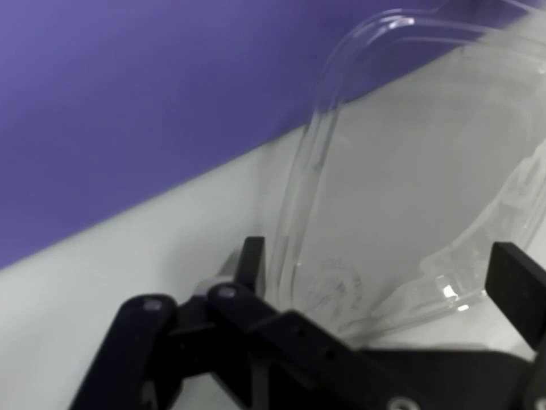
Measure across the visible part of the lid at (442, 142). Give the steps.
Physical span ≈ 16.3 cm
Edge pixels: (380, 333), (480, 26)
Span in pixels = √((480 − 380)² + (333 − 26)²) = 323 px
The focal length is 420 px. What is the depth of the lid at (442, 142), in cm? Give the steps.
Depth = focal length × physical span ÷ span in pixels = 420 × 16.3 ÷ 323 = 21.2 cm
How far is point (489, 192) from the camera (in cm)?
24.0
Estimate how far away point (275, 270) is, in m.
0.18
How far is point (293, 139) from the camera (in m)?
0.17
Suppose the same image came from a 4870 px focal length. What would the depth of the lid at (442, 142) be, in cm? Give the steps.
Depth = focal length × physical span ÷ span in pixels = 4870 × 16.3 ÷ 323 = 245.8 cm
